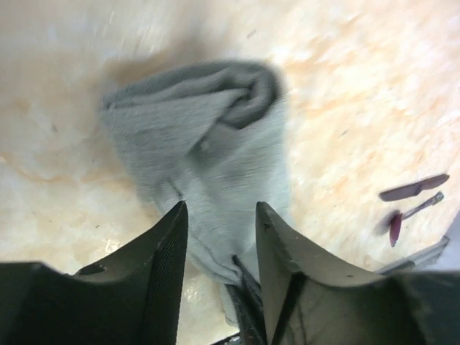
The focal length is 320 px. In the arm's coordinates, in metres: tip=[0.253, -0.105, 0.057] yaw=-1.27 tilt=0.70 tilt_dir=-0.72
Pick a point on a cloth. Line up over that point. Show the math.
Cloth: at (194, 121)
Spot straight below the gripper: (191, 184)
Gap right in the picture ≈ -0.001 m
Gap up in the picture ≈ 0.039 m
Picture right, in the arm's axes = (cos(yaw), sin(yaw)) = (cos(-1.27), sin(-1.27)) = (0.296, -0.955)
Picture up, in the arm's axes = (-sin(yaw), cos(yaw)) = (0.955, 0.296)
Move = gap right * picture right + gap up * picture up = -0.001 * (0.296, -0.955) + 0.039 * (0.955, 0.296) = (0.037, 0.012) m
Goal = tip + move = (0.253, -0.105) + (0.037, 0.012) = (0.290, -0.093) m
Length of the move = sqrt(0.037^2 + 0.012^2) = 0.039 m
Lined up before moving (within 0.02 m)? 0.039 >= 0.02, so no
